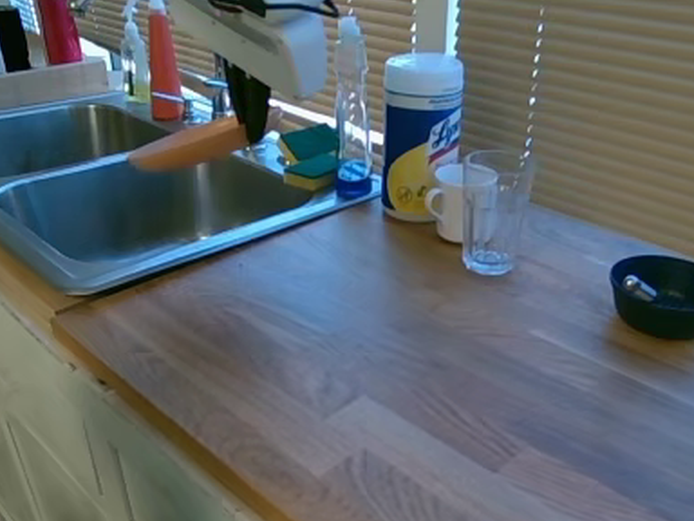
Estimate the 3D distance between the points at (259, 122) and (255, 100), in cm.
3.5
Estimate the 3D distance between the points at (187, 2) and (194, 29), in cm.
2.6
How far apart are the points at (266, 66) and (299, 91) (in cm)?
4.6
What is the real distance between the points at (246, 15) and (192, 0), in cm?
10.6
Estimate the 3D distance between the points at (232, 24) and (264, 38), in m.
0.047
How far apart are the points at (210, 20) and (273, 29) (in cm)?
11.1
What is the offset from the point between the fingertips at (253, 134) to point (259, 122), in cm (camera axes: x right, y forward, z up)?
0.9, -2.2, 0.8
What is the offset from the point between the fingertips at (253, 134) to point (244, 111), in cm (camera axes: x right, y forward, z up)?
-0.4, -3.4, 1.6
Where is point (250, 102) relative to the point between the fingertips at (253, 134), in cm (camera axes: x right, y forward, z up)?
0.4, -5.1, 2.0
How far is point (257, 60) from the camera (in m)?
0.682
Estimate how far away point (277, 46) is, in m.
0.653
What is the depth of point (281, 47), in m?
0.647
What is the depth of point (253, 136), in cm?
78.4
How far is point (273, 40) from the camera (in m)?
0.653
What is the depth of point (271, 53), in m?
0.661
